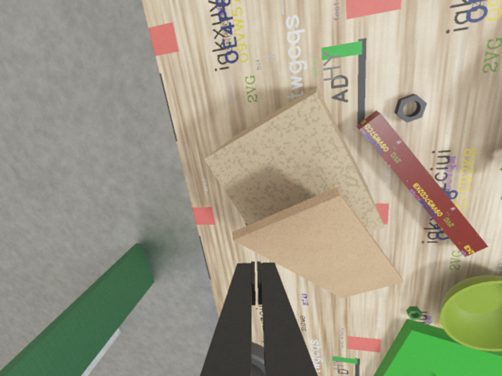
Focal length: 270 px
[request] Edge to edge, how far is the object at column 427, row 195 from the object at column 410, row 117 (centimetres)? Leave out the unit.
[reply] 0.9
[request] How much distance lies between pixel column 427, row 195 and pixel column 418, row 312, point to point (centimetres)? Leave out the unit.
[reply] 14.8
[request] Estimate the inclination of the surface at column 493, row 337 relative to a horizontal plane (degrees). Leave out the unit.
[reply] 63
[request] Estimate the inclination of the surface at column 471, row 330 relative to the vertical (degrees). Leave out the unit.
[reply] 34
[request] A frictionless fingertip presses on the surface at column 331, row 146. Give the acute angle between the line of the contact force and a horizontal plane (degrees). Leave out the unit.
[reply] 90
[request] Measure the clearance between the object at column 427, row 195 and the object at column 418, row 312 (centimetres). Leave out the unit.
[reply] 8.6
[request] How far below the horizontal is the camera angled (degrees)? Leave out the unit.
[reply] 63
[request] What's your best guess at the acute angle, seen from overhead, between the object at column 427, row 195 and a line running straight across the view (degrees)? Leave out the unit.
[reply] 46
